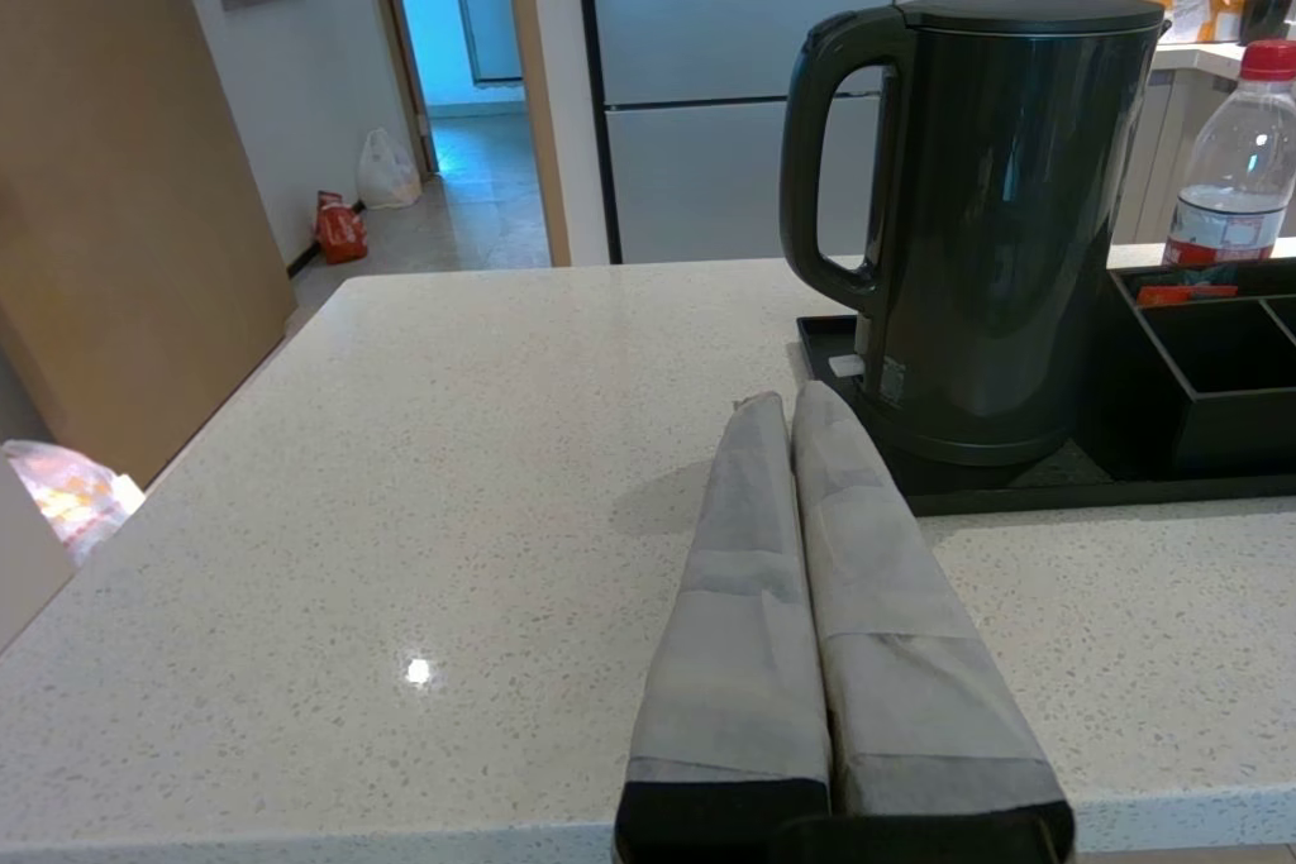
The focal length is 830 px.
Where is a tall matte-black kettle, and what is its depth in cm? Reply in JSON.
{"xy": [1011, 90], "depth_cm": 39.1}
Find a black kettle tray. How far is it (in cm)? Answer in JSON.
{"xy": [1068, 482], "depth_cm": 47.5}
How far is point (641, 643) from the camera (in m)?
0.398
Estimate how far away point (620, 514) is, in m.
0.483
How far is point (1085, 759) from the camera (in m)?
0.338
